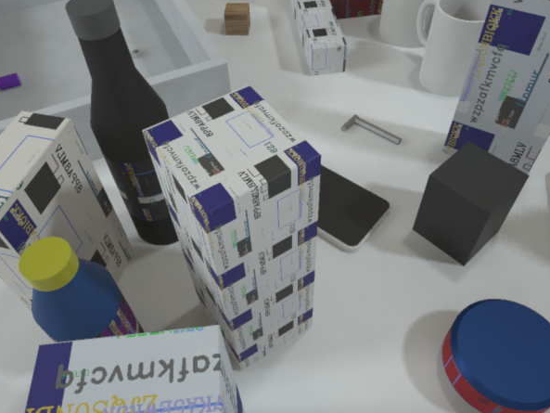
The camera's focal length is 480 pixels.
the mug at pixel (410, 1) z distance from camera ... 60.5 cm.
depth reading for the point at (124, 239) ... 43.9 cm.
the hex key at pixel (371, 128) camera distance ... 55.0 cm.
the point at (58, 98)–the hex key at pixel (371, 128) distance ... 39.4 cm.
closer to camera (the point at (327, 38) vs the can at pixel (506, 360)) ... The can at pixel (506, 360).
